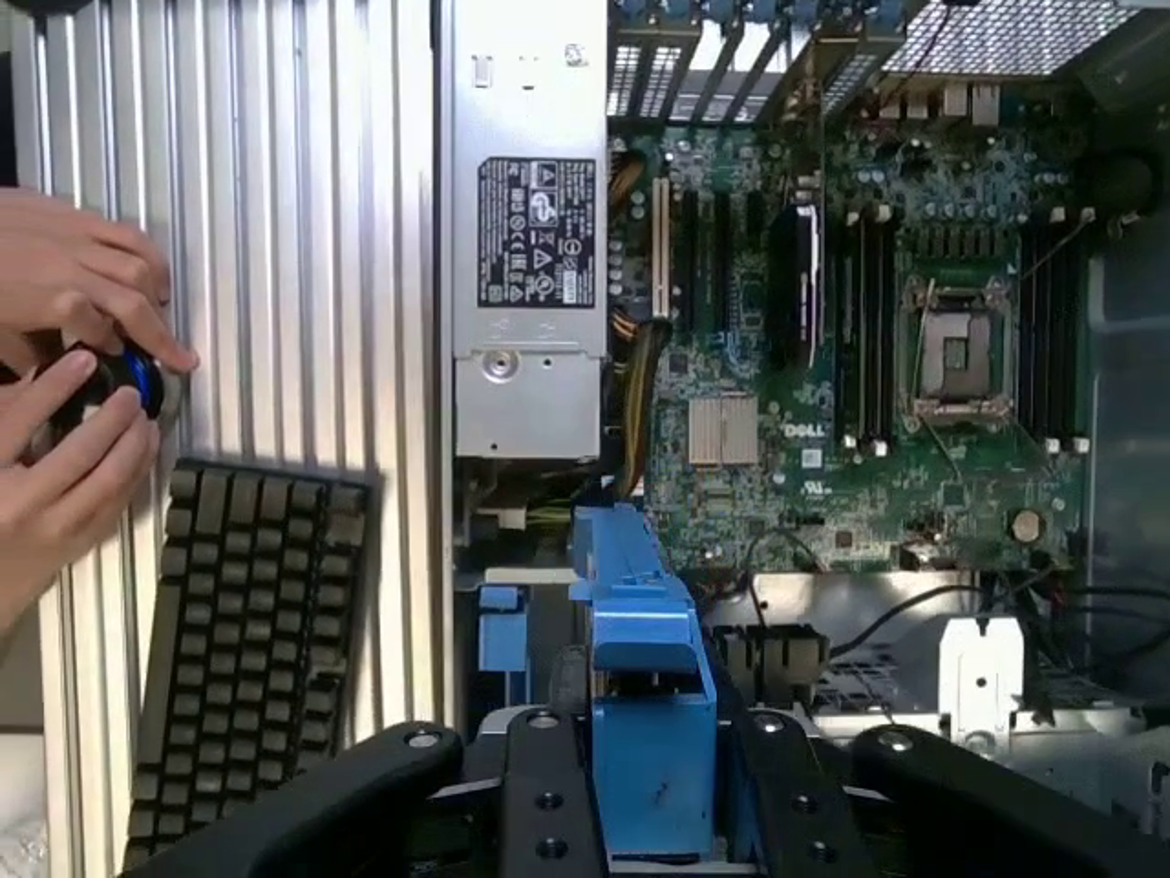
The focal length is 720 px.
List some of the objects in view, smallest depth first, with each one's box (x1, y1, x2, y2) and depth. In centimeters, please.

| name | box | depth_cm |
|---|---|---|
| black keyboard | [124, 461, 369, 869] | 44.5 |
| green motherboard | [611, 121, 1086, 571] | 45.8 |
| silver heatsink | [689, 395, 759, 466] | 46.0 |

